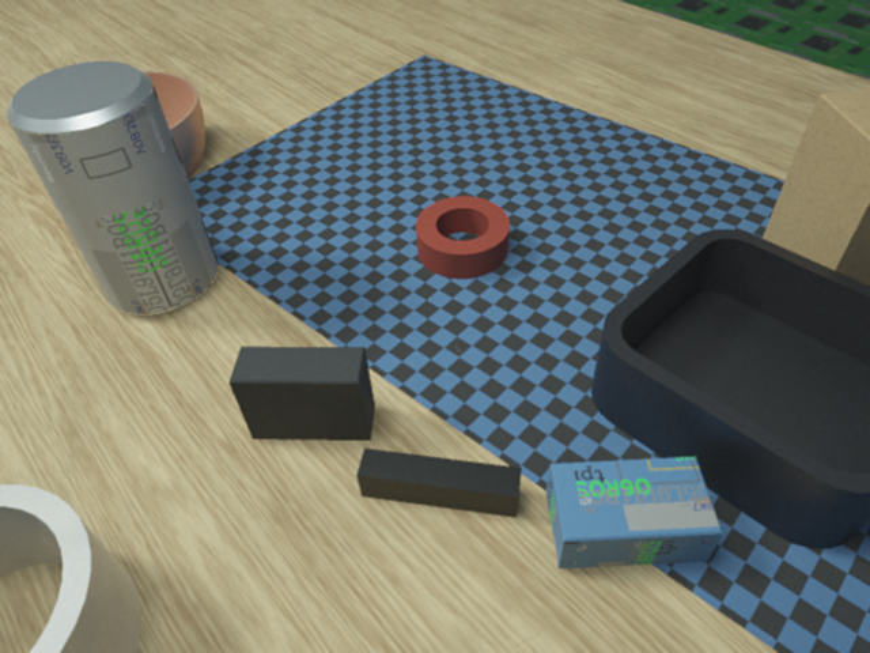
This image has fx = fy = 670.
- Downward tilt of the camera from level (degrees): 46
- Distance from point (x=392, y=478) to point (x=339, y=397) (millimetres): 42
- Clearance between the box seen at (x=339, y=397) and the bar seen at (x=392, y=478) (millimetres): 15
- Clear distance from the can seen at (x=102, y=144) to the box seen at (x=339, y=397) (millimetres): 89
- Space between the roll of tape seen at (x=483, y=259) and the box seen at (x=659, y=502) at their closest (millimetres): 144
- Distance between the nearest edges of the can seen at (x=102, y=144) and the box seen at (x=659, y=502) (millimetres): 225
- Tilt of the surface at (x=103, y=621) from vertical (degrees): 0
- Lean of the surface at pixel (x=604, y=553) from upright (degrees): 0
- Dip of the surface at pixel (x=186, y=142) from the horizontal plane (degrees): 84
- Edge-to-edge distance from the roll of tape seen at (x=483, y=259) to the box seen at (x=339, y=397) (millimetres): 99
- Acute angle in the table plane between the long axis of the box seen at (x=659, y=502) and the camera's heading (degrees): 89
